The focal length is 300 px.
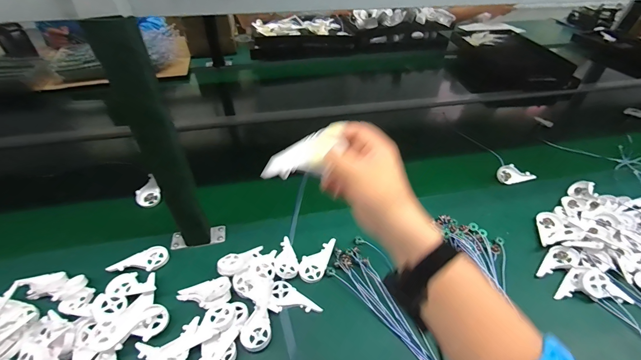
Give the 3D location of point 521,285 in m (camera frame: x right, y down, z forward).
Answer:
(0.359, 0.188, 0.540)

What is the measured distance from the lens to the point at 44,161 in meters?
1.50

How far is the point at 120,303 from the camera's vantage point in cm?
47.1

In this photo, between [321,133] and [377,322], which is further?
[377,322]

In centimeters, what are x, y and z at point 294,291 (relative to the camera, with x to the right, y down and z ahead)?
(-4.4, 18.8, 50.9)

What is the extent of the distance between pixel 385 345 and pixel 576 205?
523mm

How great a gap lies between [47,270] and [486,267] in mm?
786

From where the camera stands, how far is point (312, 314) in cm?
60.7

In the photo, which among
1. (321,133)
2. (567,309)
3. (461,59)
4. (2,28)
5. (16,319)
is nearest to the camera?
(321,133)

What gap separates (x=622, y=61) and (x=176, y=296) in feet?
7.34

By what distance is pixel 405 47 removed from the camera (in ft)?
4.61

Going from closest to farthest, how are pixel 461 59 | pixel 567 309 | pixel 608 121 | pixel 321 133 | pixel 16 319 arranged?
pixel 321 133
pixel 16 319
pixel 567 309
pixel 461 59
pixel 608 121

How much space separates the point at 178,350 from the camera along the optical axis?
43.2cm

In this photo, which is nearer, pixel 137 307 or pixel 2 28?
pixel 137 307

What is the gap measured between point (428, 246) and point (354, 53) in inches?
49.58

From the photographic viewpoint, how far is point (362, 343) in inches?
21.83

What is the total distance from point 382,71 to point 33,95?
4.468 feet

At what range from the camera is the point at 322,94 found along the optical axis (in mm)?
1494

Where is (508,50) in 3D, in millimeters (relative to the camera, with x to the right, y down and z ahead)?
(814, -560, 1310)

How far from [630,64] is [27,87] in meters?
2.64

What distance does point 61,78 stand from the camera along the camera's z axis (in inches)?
41.30

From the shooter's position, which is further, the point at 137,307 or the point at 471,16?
the point at 471,16

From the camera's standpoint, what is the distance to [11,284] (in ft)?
1.58
